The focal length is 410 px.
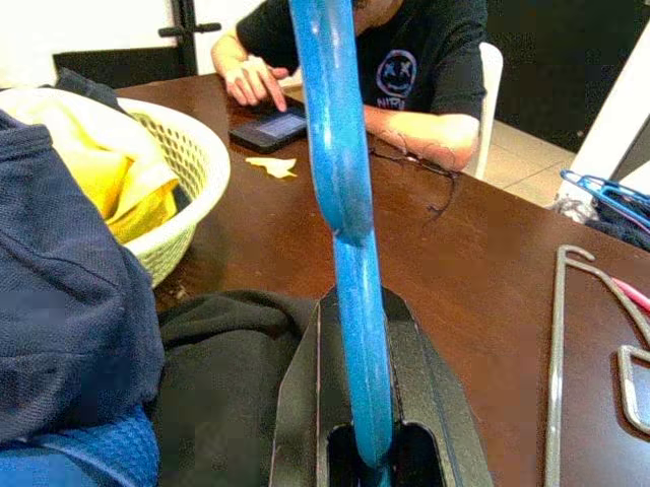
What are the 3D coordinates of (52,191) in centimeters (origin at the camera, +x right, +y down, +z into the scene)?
(-13.2, -2.3, 19.8)

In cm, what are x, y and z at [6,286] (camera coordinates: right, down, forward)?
(-12.6, 1.9, 16.2)

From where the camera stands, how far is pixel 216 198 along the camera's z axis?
1.088 feet

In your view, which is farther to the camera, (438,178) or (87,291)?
(438,178)

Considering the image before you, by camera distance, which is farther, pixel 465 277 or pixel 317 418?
pixel 465 277

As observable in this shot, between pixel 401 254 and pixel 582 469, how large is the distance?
0.749 ft

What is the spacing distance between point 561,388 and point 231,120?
0.577 meters

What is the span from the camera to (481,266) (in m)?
0.423

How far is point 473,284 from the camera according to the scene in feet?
1.307

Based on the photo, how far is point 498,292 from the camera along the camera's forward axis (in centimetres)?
39.3

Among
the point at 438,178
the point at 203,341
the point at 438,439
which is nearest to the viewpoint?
the point at 438,439

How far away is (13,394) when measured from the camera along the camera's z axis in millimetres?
153

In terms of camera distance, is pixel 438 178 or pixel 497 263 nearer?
pixel 497 263

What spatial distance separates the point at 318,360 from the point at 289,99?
2.410 ft

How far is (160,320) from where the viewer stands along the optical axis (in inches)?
11.01

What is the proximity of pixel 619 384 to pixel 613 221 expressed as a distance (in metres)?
0.456

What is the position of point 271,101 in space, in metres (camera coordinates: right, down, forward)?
(-0.094, -0.245, 0.737)

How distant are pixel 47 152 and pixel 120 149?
0.340ft

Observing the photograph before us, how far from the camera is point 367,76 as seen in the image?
768mm

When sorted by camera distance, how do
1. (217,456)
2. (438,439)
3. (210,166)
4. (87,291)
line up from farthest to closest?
(210,166)
(217,456)
(87,291)
(438,439)

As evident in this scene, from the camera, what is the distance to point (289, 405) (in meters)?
0.068

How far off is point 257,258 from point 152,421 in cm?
19.6

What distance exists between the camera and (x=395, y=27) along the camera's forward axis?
2.283 feet
